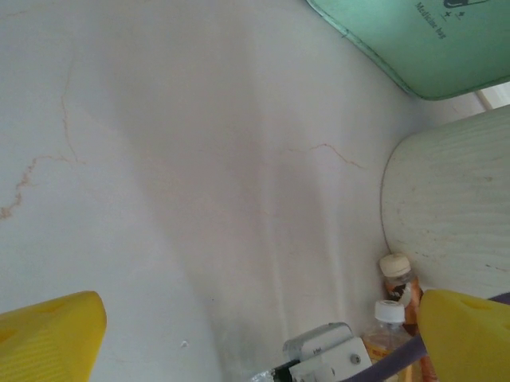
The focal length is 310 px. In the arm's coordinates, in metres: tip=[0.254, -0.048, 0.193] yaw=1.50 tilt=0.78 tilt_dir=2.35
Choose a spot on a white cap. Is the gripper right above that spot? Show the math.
White cap: at (390, 312)
Going straight down, the gripper lands at: (135, 256)
Error right in the picture ≈ 0.257 m
Error up in the picture ≈ -0.072 m
Picture right, in the arm's axes = (cos(yaw), sin(yaw)) = (cos(1.50), sin(1.50)) = (0.071, 0.997)
Picture up, in the arm's axes = (-sin(yaw), cos(yaw)) = (-0.997, 0.071)
Move = error right × picture right + error up × picture up = 0.257 × (0.071, 0.997) + (-0.072) × (-0.997, 0.071) = (0.090, 0.251) m
Goal = tip + move = (0.254, -0.048) + (0.090, 0.251) = (0.344, 0.203) m
Length of the move = √(0.090² + 0.251²) = 0.267 m
Lined up (within 0.02 m)? 0.267 ≥ 0.02, so no
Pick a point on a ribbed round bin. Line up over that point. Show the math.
Ribbed round bin: at (445, 200)
Going straight down, the gripper lands at: (135, 256)
Error right in the picture ≈ 0.284 m
Error up in the picture ≈ 0.046 m
Picture right, in the arm's axes = (cos(yaw), sin(yaw)) = (cos(1.50), sin(1.50)) = (0.071, 0.997)
Picture up, in the arm's axes = (-sin(yaw), cos(yaw)) = (-0.997, 0.071)
Move = error right × picture right + error up × picture up = 0.284 × (0.071, 0.997) + 0.046 × (-0.997, 0.071) = (-0.026, 0.286) m
Goal = tip + move = (0.254, -0.048) + (-0.026, 0.286) = (0.228, 0.238) m
Length of the move = √((-0.026)² + 0.286²) = 0.287 m
Already lined up (within 0.02 m)? 0.287 ≥ 0.02, so no
